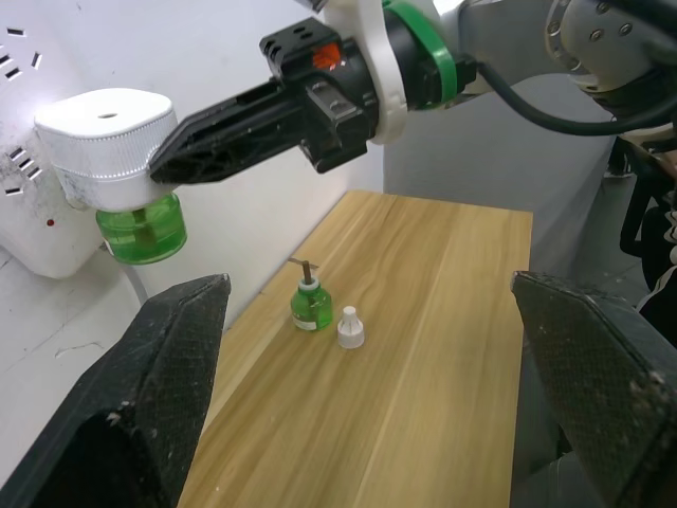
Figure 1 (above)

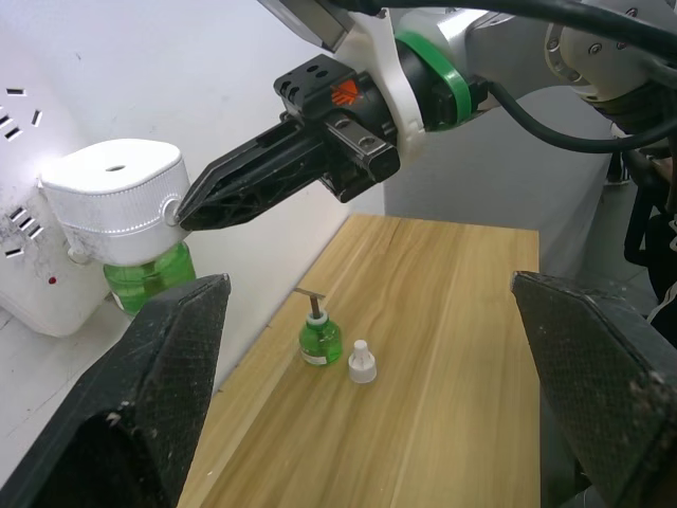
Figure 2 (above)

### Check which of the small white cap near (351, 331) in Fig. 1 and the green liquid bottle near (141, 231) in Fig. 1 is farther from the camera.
The small white cap

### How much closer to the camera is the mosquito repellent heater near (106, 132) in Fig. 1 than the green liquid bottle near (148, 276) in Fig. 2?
0.026 m

